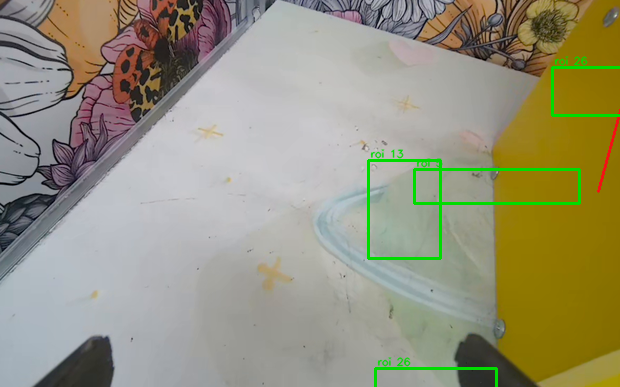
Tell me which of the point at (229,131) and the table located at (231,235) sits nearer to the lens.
The table located at (231,235).
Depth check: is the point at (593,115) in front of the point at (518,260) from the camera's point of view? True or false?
True.
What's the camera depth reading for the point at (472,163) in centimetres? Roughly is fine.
32 cm.
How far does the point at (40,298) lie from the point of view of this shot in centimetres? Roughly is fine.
21 cm.
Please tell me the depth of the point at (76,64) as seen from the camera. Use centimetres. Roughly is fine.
26 cm.
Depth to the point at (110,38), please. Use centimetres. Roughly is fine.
29 cm.
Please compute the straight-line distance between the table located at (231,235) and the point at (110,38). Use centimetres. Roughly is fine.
19 cm.
